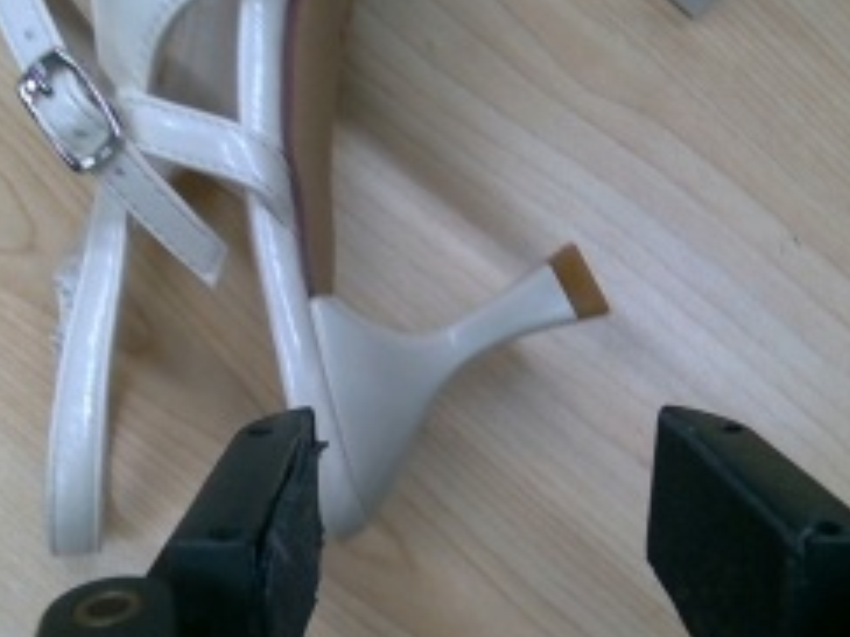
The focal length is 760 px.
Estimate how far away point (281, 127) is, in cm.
13.1
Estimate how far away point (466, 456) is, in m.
0.184
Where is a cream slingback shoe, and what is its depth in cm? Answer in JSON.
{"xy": [229, 50], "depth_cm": 13.4}
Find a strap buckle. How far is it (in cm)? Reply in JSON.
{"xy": [85, 155], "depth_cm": 12.6}
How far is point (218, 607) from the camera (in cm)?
7.1
